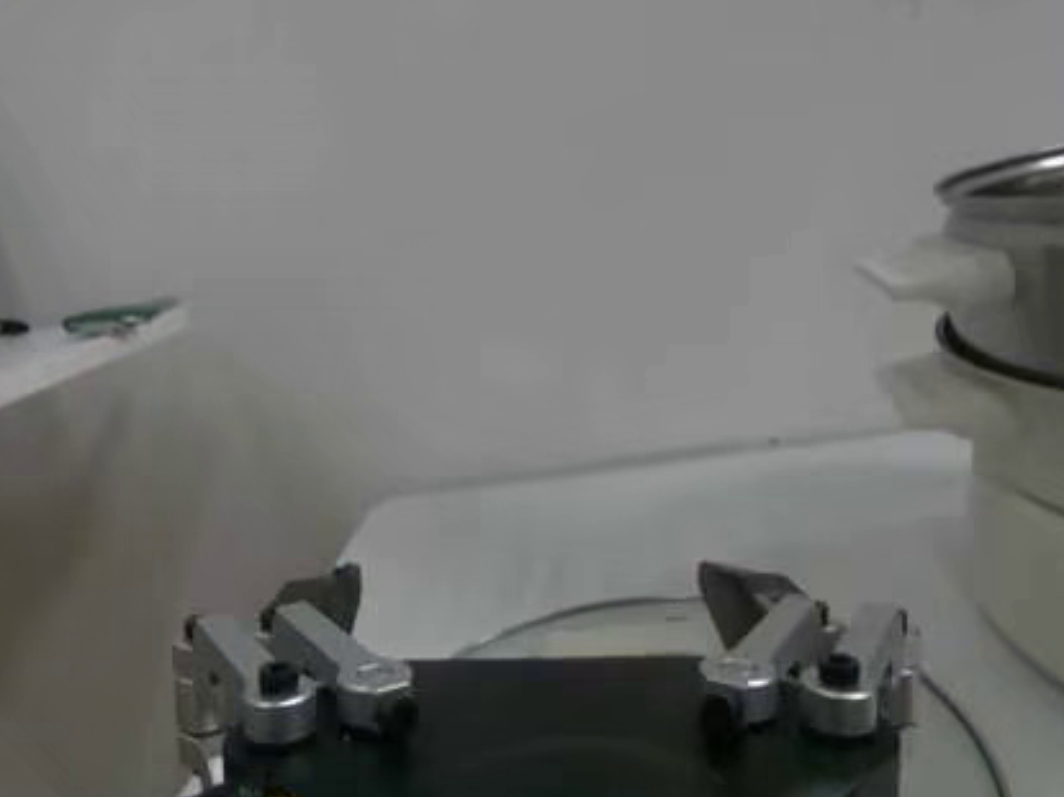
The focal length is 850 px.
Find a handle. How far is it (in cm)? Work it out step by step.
Position in the image: (947, 273)
Endpoints: (866, 257), (1012, 286)
Span in pixels = sqrt((1012 - 866)**2 + (286 - 257)**2) = 149 px
Real span ~ 6.6 cm
Depth = focal length * real span / span in pixels = 850 * 6.6 / 149 = 37.7 cm
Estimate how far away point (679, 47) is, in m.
0.642
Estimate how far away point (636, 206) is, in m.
0.677
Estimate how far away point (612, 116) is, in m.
0.663
